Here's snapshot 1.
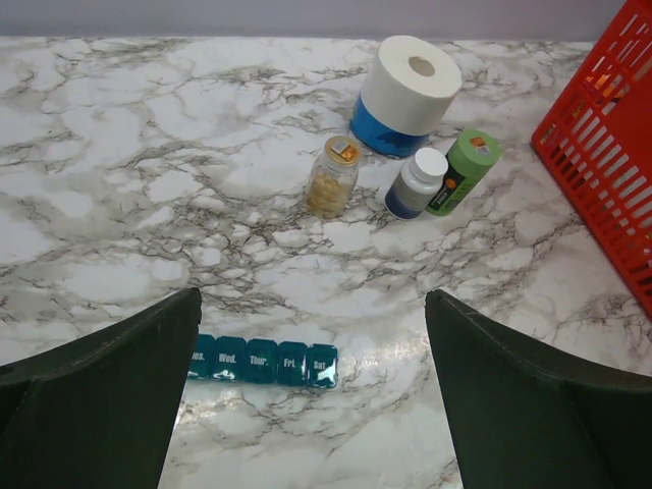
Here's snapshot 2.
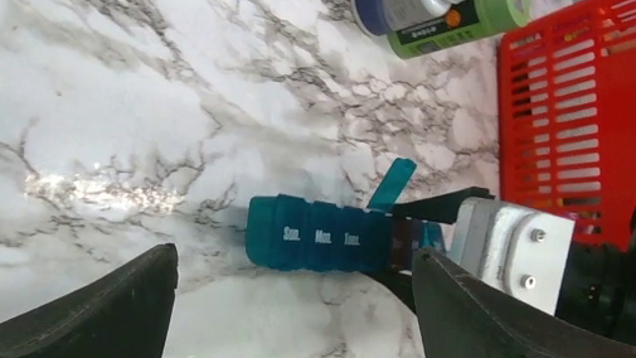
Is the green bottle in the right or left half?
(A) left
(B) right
(B)

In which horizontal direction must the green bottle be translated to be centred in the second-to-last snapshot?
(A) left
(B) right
(A)

